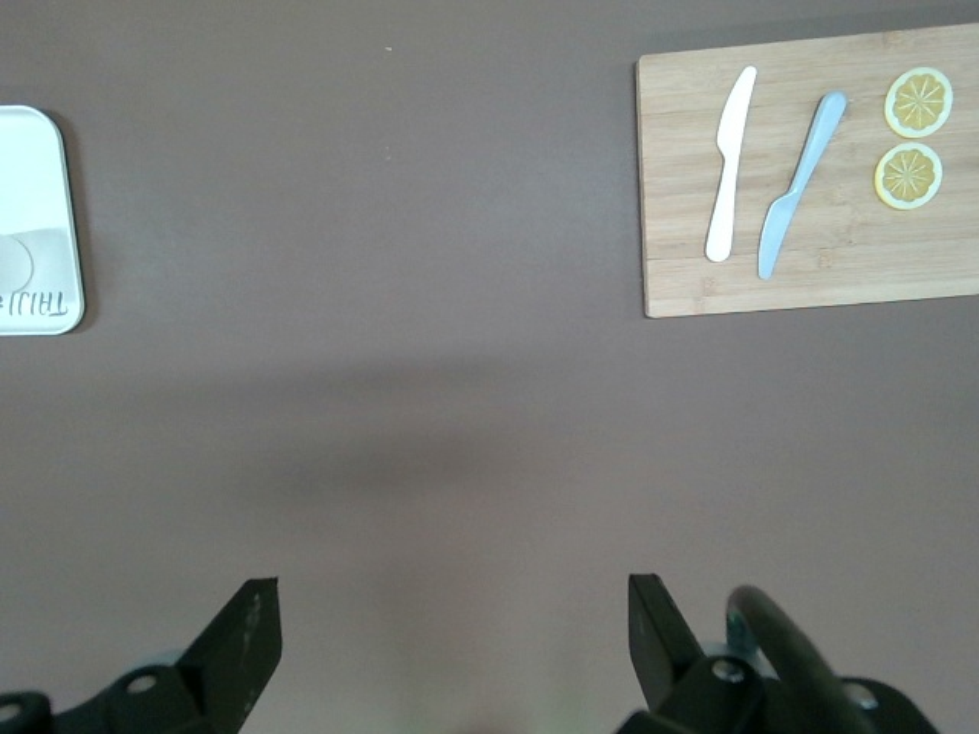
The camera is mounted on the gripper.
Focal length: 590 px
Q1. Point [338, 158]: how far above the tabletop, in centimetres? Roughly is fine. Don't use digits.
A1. Zero centimetres.

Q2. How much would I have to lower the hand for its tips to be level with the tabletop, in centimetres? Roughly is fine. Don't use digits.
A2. Forty-four centimetres.

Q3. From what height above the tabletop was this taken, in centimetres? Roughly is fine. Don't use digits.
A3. Fifty-nine centimetres.

